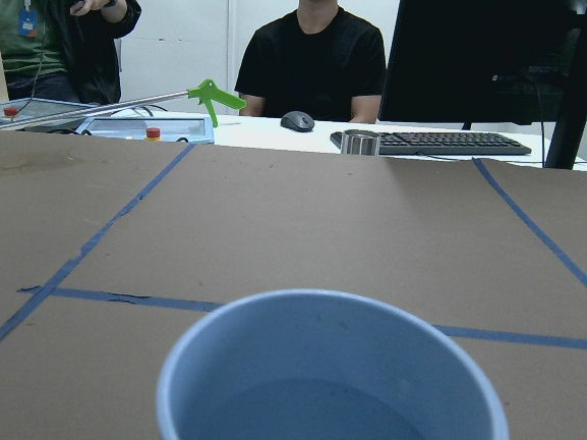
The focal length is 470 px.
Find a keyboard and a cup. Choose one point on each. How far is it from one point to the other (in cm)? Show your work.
Keyboard: at (433, 142), depth ≈ 109.7 cm
Cup: at (328, 385), depth ≈ 15.2 cm
Difference in the image plane ≈ 45.1 cm
Depth difference = 109.7 - 15.2 = 94.5 cm
Distance = sqrt(difference in the image plane^2 + depth difference^2) = sqrt(45.1^2 + 94.5^2) = 104.7 cm
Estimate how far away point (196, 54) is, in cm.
243.6
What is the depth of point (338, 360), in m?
0.147
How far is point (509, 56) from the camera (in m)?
0.714
